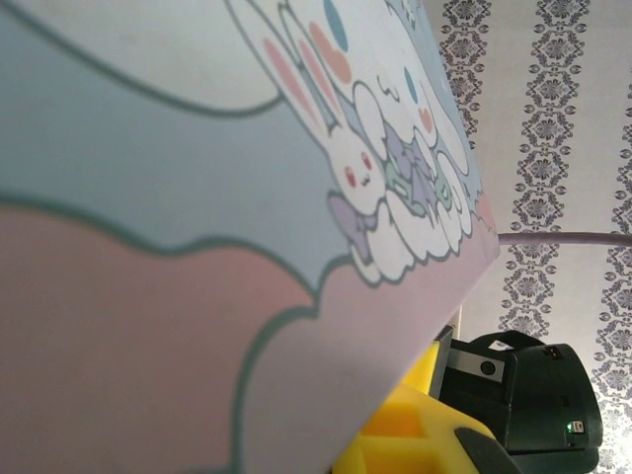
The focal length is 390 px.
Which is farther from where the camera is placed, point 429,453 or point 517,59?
point 517,59

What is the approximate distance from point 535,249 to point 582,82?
255 mm

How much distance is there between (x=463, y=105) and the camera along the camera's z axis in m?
0.603

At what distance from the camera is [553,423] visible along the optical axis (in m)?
0.203

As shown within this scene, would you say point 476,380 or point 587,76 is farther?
point 587,76

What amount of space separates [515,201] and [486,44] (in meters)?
0.247

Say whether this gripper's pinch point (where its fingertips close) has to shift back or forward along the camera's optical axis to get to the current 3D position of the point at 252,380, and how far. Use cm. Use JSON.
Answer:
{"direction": "back", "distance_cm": 4.7}

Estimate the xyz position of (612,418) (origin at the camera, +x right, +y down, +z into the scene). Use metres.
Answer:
(0.445, 0.261, 0.564)

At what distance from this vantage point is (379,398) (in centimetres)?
6.6

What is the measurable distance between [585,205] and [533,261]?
0.108 meters

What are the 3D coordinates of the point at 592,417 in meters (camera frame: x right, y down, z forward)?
(0.148, 0.092, 0.200)

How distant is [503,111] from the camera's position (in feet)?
1.938

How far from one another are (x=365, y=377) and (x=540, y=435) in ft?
0.651

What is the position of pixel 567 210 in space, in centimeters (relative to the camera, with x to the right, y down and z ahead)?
(38.4, -4.4, 57.3)

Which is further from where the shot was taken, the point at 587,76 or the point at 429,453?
the point at 587,76

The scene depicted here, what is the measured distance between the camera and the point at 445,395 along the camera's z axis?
167 millimetres

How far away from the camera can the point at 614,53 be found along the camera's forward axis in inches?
21.96

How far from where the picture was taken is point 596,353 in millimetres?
566

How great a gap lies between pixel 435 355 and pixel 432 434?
0.062m

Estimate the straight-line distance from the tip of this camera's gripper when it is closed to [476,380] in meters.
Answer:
0.105

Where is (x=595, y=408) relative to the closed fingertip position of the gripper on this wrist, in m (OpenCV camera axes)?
(0.149, 0.054, 0.107)

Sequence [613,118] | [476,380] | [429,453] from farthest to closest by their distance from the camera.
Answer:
1. [613,118]
2. [476,380]
3. [429,453]

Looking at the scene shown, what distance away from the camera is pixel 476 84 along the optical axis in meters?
0.598

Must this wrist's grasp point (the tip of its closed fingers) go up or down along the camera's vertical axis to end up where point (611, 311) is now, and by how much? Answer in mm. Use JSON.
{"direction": "down", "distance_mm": 70}

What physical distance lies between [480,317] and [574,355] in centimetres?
40.2

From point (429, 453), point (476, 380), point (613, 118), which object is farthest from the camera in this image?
point (613, 118)

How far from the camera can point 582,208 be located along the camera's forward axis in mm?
569
